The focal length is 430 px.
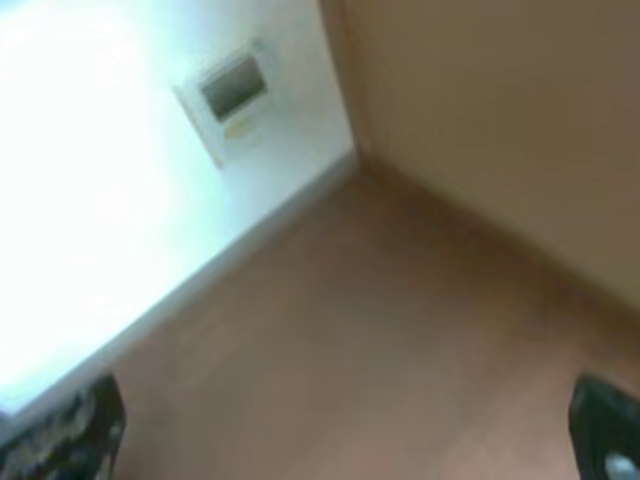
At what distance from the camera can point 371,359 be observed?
52.4 cm

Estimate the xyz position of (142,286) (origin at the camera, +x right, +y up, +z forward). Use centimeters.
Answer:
(-24.4, -6.3, 61.2)

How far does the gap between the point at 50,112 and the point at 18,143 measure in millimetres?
42

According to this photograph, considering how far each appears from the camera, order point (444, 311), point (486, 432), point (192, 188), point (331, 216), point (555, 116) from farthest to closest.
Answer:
point (331, 216), point (192, 188), point (444, 311), point (486, 432), point (555, 116)

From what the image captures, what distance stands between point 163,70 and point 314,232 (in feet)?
1.01

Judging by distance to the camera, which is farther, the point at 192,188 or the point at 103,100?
the point at 192,188

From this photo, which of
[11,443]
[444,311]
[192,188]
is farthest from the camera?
[192,188]

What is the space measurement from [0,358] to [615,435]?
25.26 inches

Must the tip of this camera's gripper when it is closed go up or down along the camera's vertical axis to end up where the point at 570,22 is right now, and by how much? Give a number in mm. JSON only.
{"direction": "up", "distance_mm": 215}

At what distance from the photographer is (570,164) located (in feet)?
1.41

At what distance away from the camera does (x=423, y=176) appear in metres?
0.65

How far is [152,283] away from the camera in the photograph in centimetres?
62.3

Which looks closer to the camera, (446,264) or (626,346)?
(626,346)

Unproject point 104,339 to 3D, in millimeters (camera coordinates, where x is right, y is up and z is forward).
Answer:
(-297, -138, 618)

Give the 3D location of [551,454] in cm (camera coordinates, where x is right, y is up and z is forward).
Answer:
(23.1, -21.4, 41.5)

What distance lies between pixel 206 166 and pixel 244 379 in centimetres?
27.9

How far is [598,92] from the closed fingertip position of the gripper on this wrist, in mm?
390

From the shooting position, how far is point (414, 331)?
21.05 inches

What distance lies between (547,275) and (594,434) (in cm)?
51.3

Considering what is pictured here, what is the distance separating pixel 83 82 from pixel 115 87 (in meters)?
0.03

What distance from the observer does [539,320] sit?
501mm

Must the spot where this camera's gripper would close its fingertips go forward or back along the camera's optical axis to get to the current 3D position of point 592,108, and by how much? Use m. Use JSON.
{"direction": "forward", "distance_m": 0.277}

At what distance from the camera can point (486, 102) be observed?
0.46 meters

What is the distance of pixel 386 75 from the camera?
56.8cm

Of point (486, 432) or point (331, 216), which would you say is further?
point (331, 216)

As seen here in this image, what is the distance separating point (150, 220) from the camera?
0.57 metres

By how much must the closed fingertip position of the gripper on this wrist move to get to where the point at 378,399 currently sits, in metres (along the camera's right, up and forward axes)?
(0.061, -0.148, 0.398)
